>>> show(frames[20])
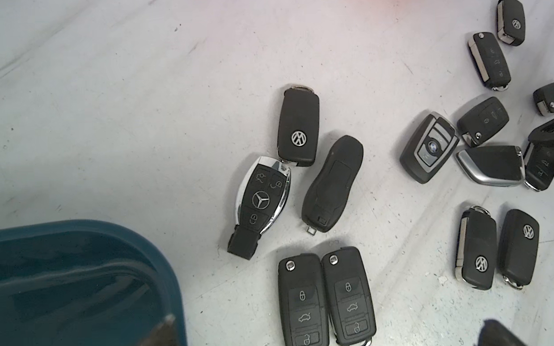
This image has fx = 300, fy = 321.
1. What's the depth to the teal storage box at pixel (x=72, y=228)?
15.9 cm.
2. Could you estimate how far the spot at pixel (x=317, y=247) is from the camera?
24.0 cm.
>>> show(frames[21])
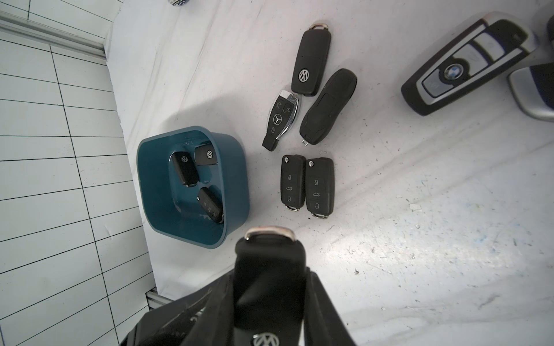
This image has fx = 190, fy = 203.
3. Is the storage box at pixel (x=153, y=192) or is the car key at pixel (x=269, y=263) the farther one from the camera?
The storage box.
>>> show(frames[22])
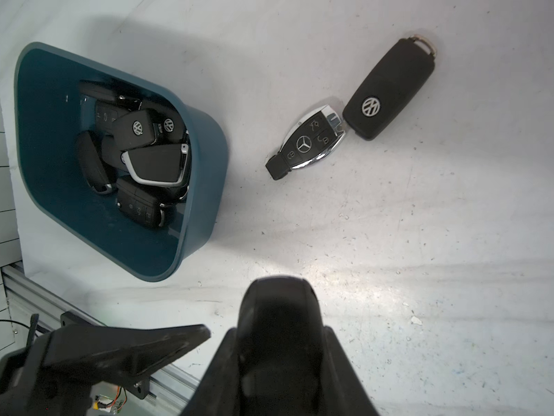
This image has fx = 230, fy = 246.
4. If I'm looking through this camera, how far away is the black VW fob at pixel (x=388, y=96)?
16.6 cm.
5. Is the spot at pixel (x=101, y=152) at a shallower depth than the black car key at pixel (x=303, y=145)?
No.
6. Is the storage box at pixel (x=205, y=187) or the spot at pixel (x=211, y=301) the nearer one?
The storage box at pixel (x=205, y=187).
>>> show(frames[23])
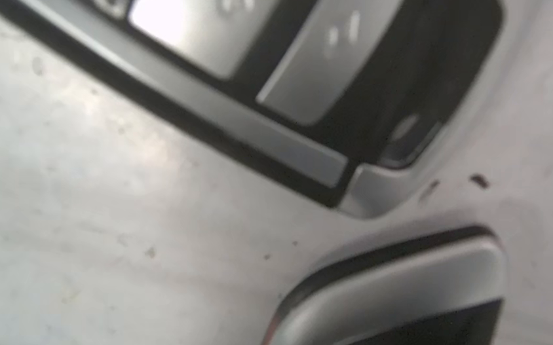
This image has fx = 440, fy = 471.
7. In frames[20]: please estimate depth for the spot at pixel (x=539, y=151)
27.5 cm.
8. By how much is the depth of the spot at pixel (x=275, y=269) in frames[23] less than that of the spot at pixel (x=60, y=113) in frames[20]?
16.2 cm.
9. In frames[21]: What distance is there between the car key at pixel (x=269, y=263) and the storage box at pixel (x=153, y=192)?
40.5 cm.
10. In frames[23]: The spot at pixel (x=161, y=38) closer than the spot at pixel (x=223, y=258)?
Yes.
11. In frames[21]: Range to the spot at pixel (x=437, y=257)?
18.4 cm.
